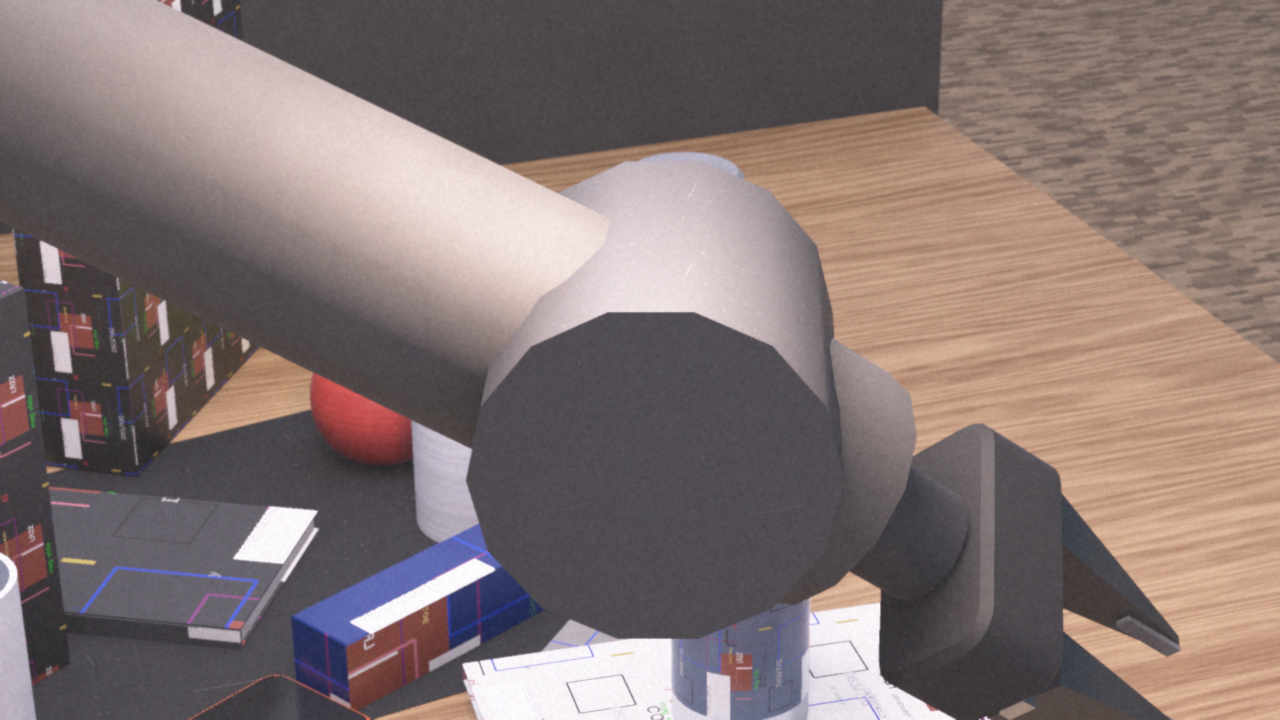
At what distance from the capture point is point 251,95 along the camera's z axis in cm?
78.2

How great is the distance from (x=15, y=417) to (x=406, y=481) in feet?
0.95

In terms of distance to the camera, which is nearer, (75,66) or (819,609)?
(75,66)

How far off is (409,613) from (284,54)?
0.66 m

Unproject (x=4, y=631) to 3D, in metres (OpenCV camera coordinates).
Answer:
(-0.275, 0.117, 1.125)

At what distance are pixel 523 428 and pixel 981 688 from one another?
19.4 cm

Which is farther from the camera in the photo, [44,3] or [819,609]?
[819,609]

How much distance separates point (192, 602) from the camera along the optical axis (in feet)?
4.28

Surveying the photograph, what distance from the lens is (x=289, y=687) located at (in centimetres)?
123.9

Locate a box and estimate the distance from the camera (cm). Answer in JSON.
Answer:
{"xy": [407, 621], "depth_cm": 124.2}

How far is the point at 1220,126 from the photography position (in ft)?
12.80

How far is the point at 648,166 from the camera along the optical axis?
32.94 inches

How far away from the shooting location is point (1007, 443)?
87.6cm

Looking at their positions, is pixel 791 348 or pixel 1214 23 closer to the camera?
pixel 791 348

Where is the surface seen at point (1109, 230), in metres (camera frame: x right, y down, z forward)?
(0.639, -0.176, 3.540)

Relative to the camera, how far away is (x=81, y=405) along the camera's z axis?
1.44 m

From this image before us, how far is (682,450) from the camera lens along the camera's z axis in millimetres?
752

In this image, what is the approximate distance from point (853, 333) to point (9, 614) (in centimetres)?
64.9
